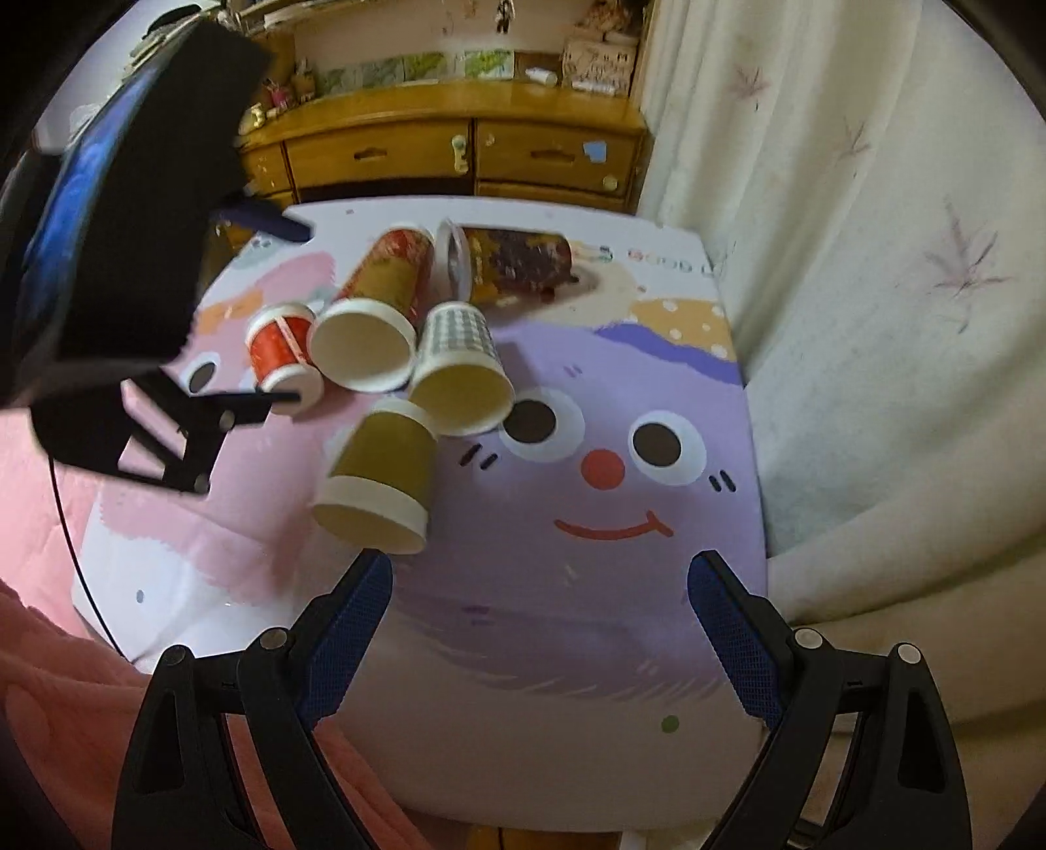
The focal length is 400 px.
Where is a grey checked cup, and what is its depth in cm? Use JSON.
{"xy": [461, 367], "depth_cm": 28.0}
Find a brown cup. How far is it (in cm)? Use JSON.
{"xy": [380, 471], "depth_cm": 24.1}
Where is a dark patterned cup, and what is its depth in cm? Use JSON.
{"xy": [517, 259], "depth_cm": 35.5}
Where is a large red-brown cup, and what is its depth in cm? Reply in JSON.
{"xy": [376, 314], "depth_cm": 27.3}
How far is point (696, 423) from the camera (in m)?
0.364
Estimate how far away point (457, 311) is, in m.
0.325
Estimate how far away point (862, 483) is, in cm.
24.4
